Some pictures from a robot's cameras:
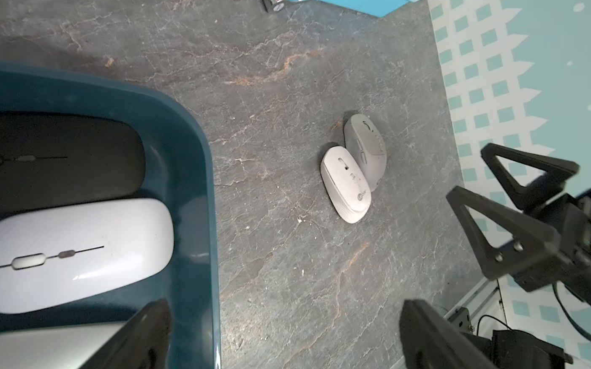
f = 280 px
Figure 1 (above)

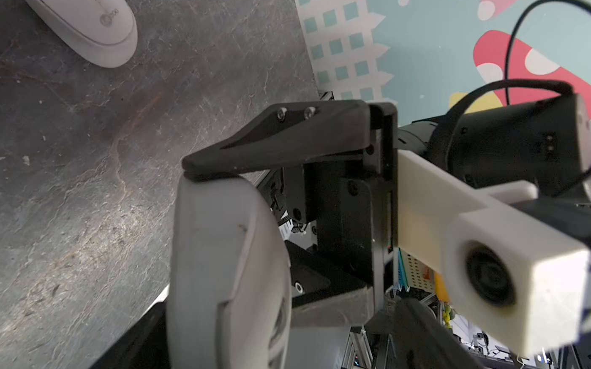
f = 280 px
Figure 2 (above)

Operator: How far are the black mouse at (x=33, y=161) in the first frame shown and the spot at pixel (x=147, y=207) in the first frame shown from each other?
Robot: About 7.4 centimetres
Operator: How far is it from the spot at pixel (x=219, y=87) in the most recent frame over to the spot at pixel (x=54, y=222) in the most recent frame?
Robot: About 22.7 centimetres
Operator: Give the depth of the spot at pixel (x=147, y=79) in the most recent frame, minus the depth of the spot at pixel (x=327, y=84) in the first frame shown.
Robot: -13.3 centimetres
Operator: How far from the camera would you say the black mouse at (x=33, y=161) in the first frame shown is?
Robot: About 17.0 centimetres
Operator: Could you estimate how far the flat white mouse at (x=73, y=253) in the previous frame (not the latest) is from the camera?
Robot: About 18.0 centimetres
